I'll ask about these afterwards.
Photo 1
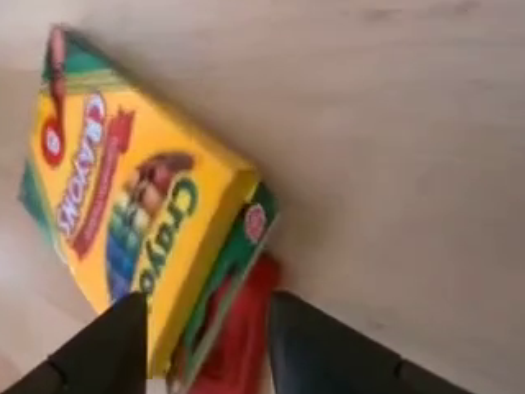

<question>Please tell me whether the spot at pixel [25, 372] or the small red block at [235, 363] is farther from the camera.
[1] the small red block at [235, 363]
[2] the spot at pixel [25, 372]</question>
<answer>2</answer>
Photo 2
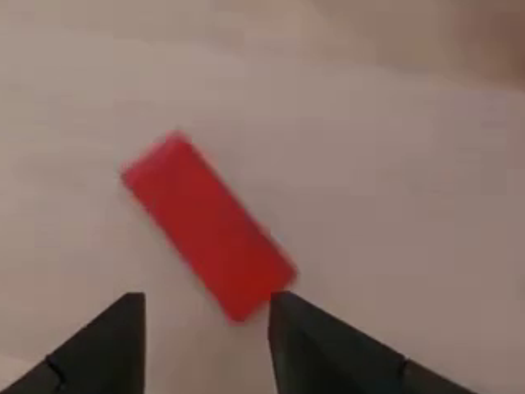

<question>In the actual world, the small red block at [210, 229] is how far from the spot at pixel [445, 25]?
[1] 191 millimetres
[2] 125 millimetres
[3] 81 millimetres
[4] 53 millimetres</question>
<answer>3</answer>
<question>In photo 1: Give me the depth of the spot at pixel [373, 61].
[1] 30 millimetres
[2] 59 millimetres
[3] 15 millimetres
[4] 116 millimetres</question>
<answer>4</answer>
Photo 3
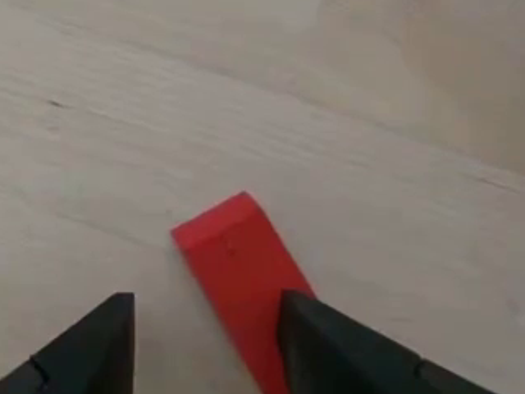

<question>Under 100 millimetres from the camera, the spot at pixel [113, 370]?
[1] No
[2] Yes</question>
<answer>2</answer>
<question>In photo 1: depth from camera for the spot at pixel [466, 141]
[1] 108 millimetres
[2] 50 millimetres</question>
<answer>1</answer>
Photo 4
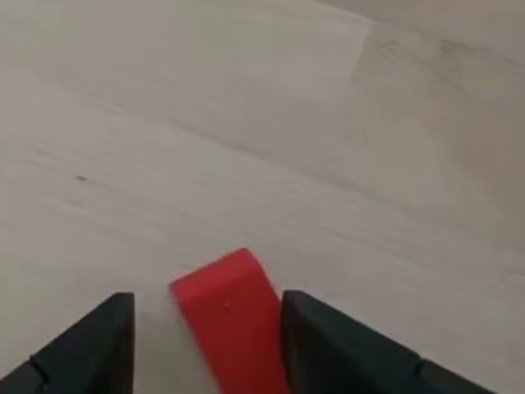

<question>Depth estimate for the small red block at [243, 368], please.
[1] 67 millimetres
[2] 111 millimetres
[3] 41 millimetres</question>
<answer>2</answer>
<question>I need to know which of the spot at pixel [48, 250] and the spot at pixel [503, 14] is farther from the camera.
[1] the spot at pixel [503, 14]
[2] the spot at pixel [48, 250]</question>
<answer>1</answer>
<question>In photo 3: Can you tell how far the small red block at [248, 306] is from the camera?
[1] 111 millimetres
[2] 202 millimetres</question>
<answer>1</answer>
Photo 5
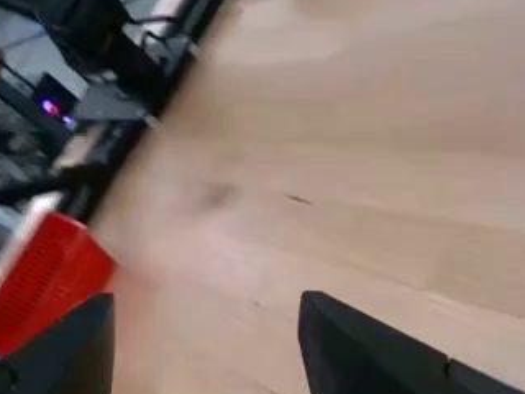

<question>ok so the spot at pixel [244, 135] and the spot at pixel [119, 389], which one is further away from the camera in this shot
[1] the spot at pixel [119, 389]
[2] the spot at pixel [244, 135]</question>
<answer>2</answer>
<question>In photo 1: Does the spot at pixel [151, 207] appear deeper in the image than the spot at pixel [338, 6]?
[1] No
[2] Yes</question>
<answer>2</answer>
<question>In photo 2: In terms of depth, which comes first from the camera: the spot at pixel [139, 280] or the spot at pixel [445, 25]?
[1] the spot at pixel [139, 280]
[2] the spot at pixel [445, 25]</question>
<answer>1</answer>
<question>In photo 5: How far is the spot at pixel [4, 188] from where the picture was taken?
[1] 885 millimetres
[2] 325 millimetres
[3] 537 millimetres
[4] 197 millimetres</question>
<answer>3</answer>
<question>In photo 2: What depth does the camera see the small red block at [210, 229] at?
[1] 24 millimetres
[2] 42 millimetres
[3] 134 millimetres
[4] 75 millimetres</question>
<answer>3</answer>
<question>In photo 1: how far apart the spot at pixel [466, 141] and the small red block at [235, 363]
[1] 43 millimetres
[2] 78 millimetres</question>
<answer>2</answer>
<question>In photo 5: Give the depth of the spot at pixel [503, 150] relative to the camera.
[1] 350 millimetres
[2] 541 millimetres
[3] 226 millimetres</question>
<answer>1</answer>
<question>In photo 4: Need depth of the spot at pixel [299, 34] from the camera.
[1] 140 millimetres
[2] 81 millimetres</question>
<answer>1</answer>
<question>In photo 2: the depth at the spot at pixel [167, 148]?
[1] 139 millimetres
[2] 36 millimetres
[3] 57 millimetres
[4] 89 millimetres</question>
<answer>1</answer>
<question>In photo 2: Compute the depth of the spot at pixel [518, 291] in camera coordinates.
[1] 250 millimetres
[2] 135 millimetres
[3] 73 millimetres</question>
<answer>2</answer>
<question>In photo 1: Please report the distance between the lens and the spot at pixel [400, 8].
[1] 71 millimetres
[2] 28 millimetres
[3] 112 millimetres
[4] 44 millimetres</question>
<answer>3</answer>
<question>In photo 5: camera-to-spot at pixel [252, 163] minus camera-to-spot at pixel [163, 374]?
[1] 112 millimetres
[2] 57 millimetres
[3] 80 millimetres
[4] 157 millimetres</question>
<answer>3</answer>
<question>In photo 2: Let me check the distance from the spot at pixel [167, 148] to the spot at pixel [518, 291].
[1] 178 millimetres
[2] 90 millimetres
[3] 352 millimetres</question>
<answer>2</answer>
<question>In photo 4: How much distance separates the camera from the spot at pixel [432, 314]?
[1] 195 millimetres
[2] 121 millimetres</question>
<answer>2</answer>
